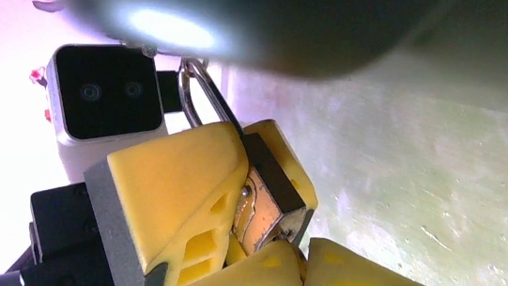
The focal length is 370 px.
Could you work out how far sideways the hand needs to shift to line up with the padlock seen at x=265, y=204 (metres)? Roughly is fine.
Answer: left 0.01 m
What's the range from the camera to the padlock seen at x=265, y=204?
A. 0.15 m B. 0.09 m
Answer: B.
